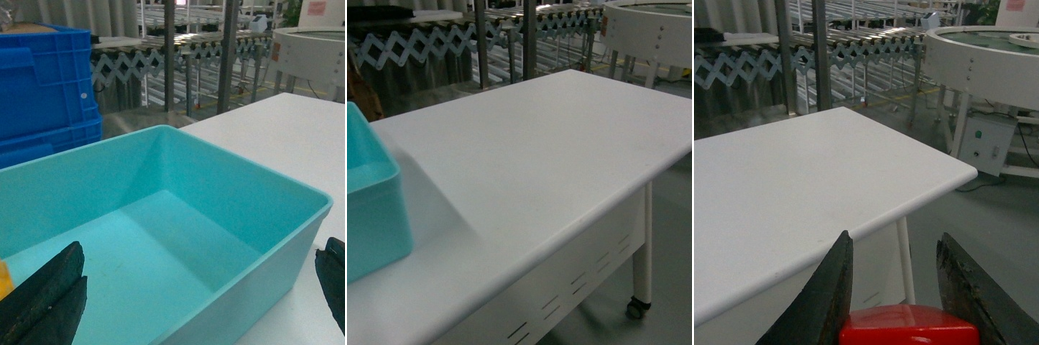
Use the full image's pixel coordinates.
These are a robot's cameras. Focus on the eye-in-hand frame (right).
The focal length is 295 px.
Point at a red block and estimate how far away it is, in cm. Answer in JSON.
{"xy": [909, 331], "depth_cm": 6.5}
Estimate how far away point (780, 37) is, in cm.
141.5
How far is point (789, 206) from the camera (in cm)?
49.8
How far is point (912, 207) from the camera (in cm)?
50.7
